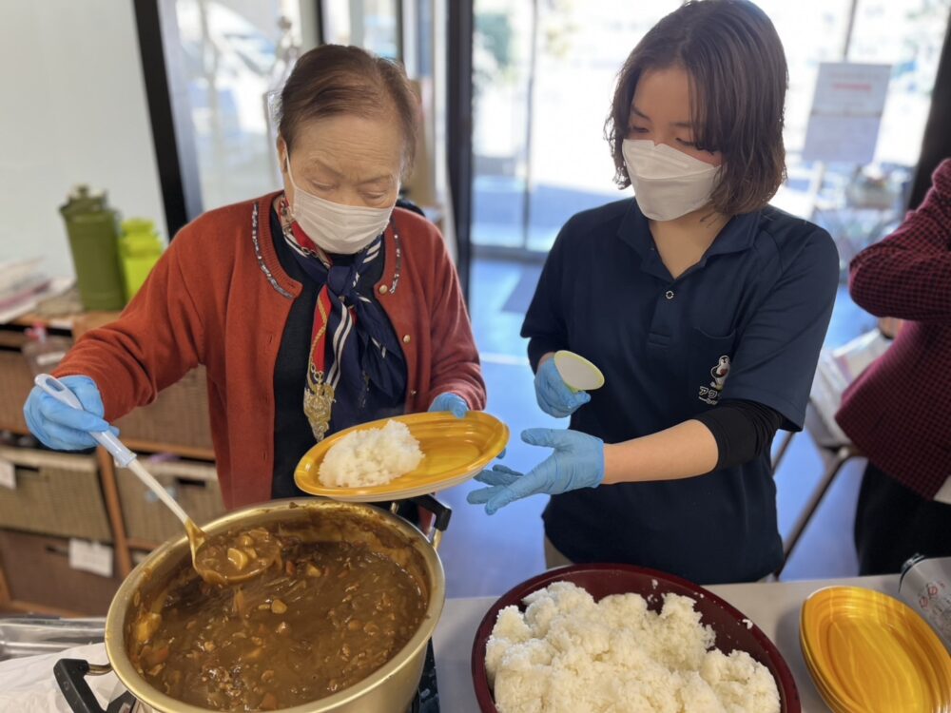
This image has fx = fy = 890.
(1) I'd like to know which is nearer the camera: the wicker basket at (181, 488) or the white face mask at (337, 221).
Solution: the white face mask
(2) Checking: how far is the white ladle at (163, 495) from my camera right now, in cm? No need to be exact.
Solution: It's 95 cm away.
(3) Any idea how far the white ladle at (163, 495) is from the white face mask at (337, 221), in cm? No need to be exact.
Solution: 40 cm or so.
